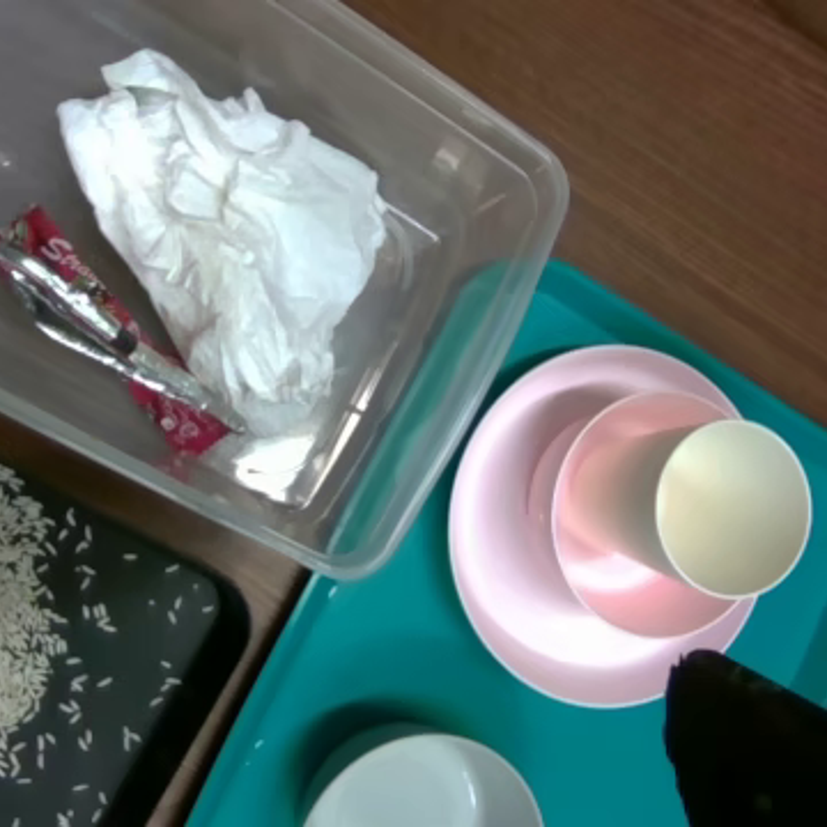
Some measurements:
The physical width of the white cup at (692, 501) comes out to 6.6 centimeters.
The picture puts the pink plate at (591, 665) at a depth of 39.4 centimeters.
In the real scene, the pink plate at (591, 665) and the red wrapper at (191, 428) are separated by 24.5 centimeters, point to point.
